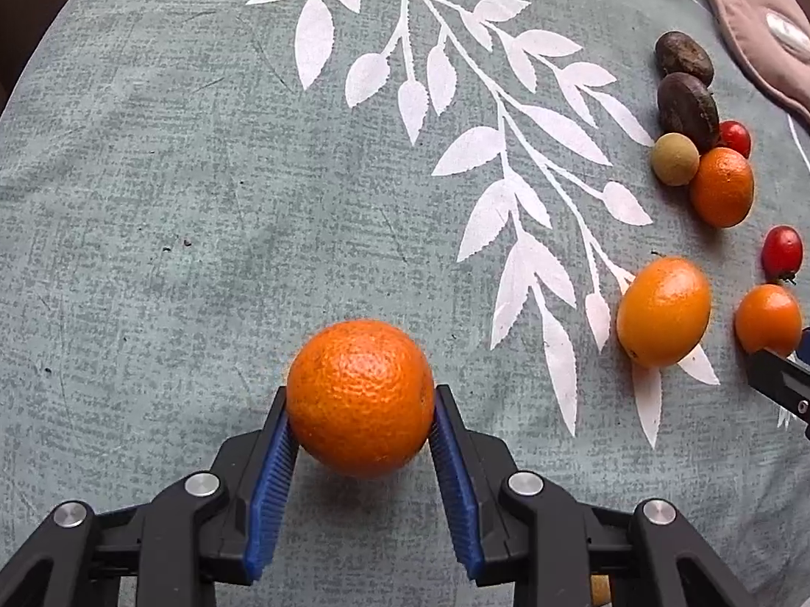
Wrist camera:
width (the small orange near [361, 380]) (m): 0.035
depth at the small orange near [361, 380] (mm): 99
